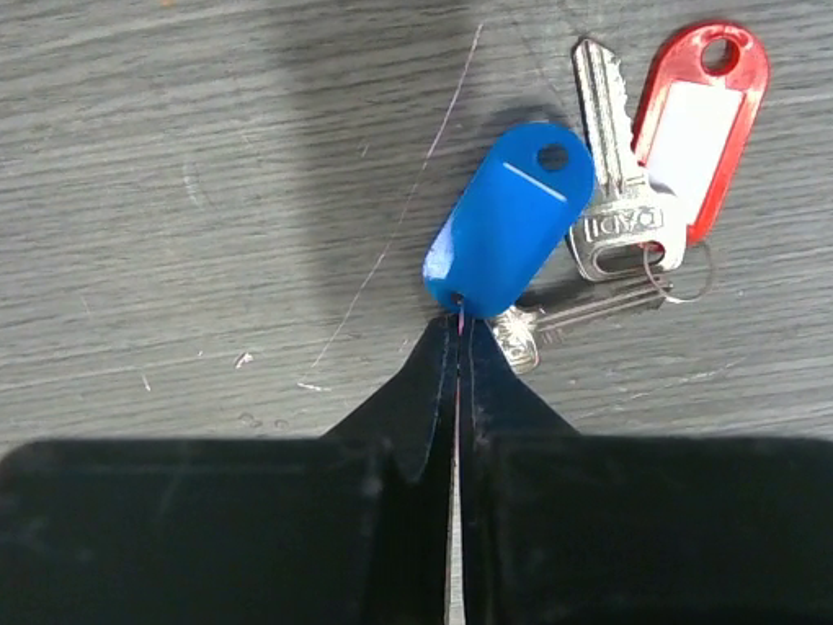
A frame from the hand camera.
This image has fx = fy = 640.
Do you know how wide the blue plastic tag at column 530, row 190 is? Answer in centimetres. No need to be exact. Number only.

2

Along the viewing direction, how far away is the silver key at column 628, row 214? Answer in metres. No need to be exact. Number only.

0.13

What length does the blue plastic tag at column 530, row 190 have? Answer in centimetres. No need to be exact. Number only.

5

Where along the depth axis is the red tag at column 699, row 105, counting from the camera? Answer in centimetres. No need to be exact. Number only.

12

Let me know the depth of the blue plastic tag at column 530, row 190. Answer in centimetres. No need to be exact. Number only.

12

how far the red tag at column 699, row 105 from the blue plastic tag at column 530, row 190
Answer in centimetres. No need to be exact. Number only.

4

